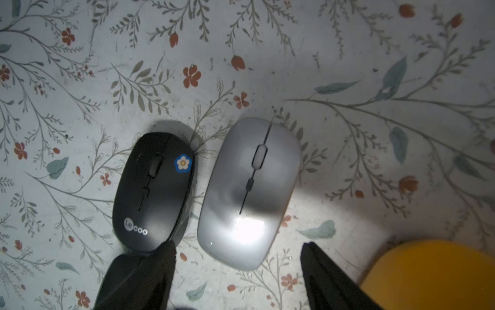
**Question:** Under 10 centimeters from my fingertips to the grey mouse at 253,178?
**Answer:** yep

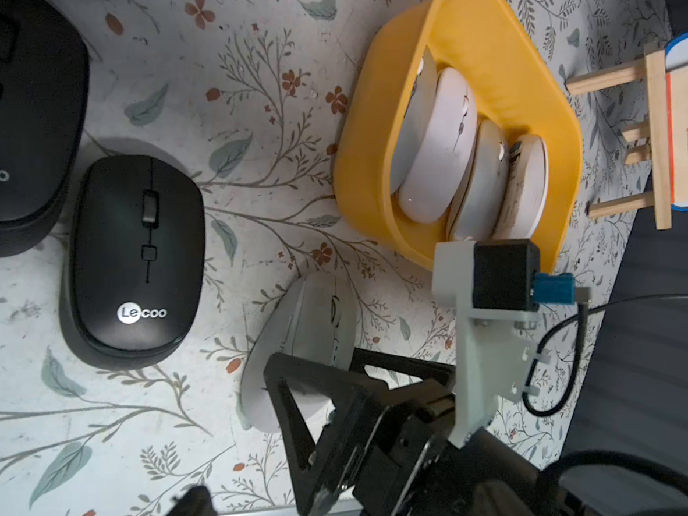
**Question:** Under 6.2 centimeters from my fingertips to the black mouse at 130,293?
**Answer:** nope

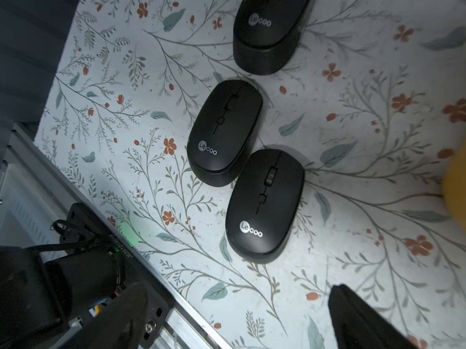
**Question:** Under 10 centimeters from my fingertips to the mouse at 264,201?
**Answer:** yep

